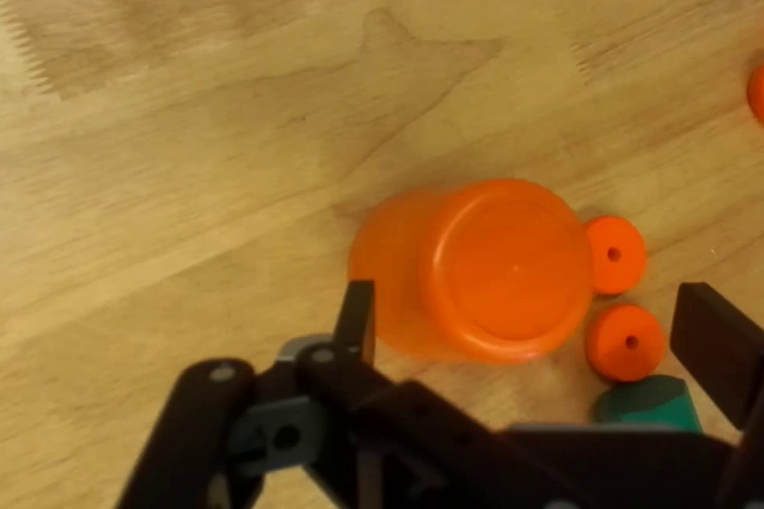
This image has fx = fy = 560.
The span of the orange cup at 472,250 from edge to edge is 5 centimetres.
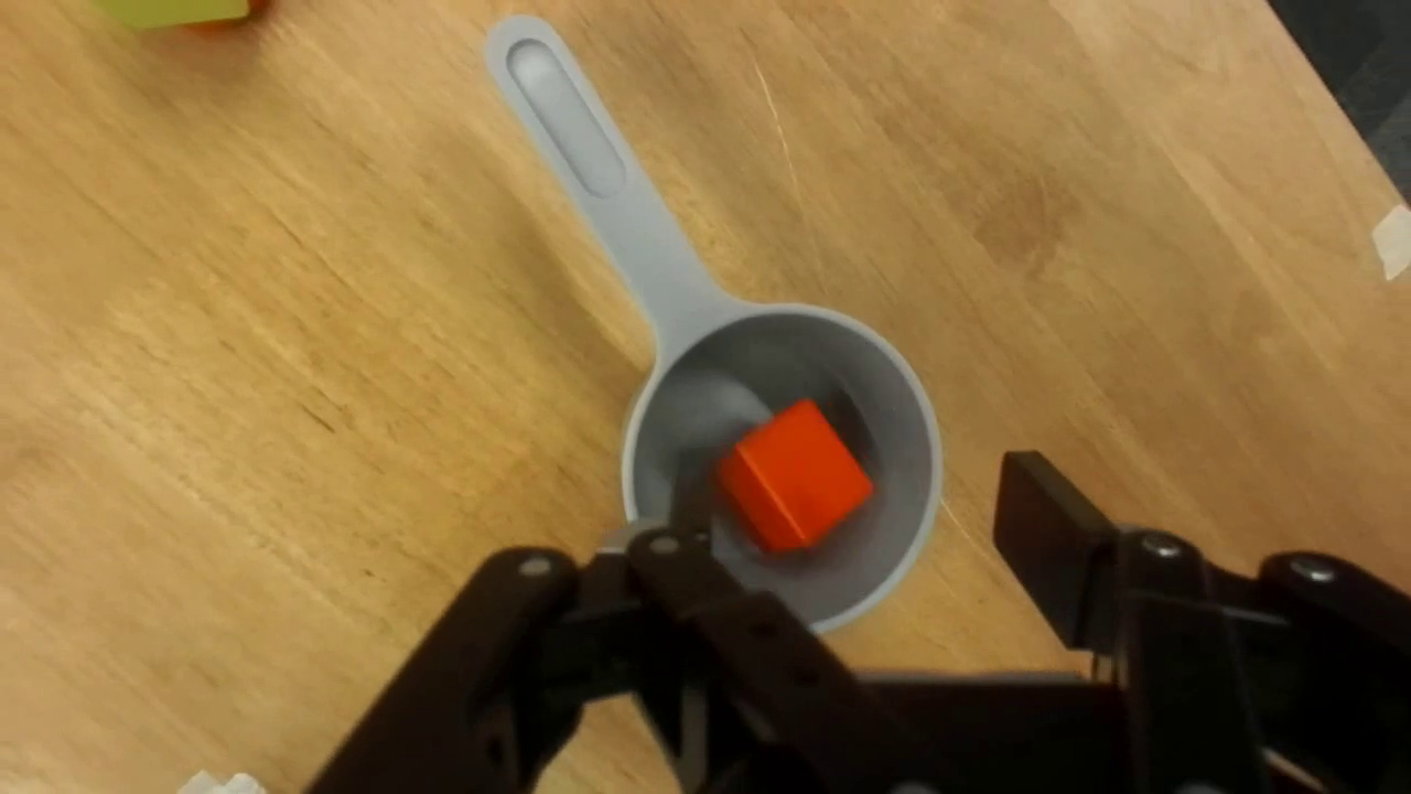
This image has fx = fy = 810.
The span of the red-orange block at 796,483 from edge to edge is 4 centimetres.
